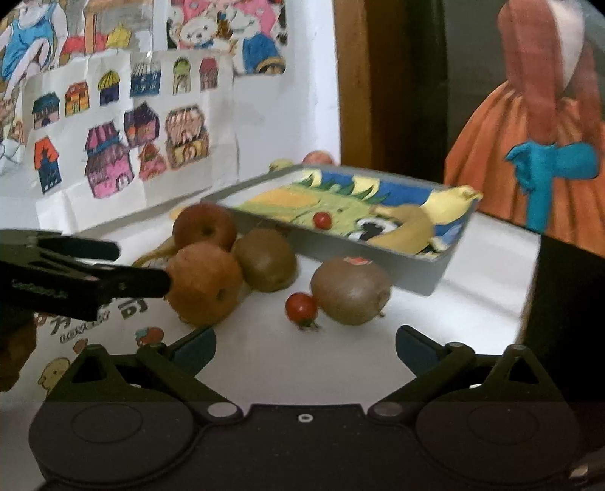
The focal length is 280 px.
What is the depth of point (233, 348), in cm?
20.1
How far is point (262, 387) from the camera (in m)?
0.17
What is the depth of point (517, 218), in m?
0.56
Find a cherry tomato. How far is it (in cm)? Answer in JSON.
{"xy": [300, 306], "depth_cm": 21.5}
